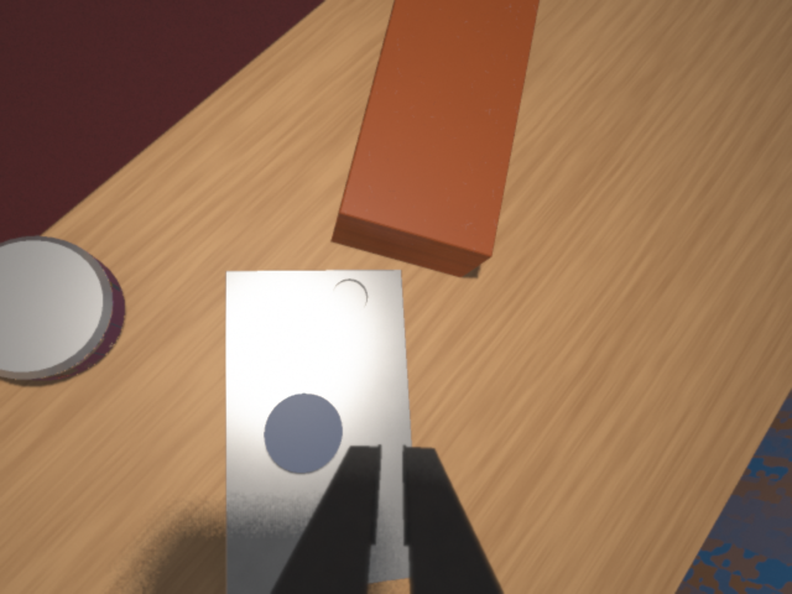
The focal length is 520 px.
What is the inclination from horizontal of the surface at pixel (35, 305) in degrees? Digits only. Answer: 0
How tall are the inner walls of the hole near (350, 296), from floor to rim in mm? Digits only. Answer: 7
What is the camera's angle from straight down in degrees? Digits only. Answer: 16
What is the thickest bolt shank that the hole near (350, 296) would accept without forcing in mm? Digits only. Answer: 24
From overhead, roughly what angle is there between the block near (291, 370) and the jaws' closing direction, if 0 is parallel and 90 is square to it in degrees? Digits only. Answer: 85
